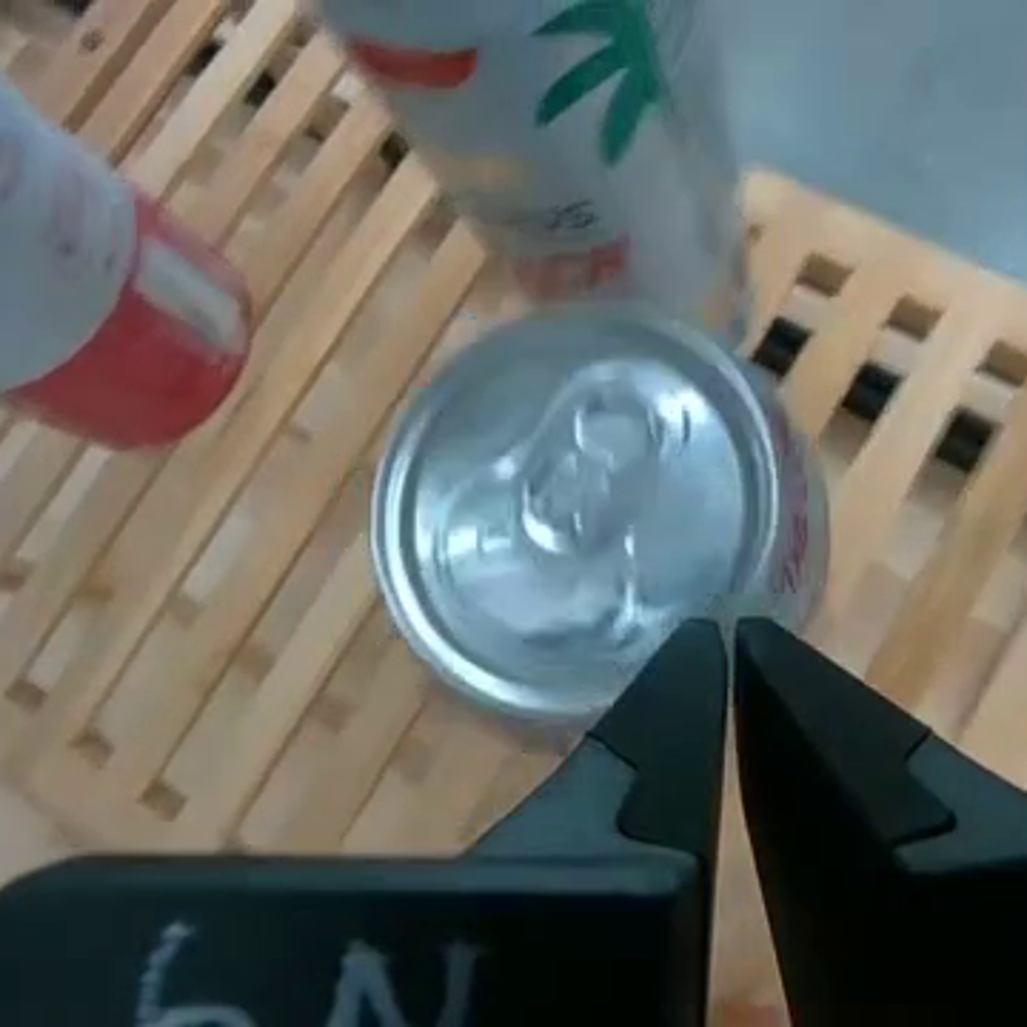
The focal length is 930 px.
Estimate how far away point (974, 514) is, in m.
0.230
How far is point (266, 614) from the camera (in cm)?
25.6
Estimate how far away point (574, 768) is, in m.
0.068
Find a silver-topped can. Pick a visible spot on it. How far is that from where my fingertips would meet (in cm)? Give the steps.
Where the fingertips would meet: pixel (741, 662), depth ~ 10.9 cm
Silver-topped can: pixel (580, 537), depth ~ 12.3 cm
Ahead = object depth - fingertip depth = 12.3 - 10.9 = 1.4 cm
Right of the fingertips ~ -2.0 cm
Down from the fingertips ~ -1.4 cm
Straight-line distance = sqrt(ahead**2 + right**2 + down**2) = sqrt(1.4**2 + (-2.0)**2 + (-1.4)**2) = 2.8 cm
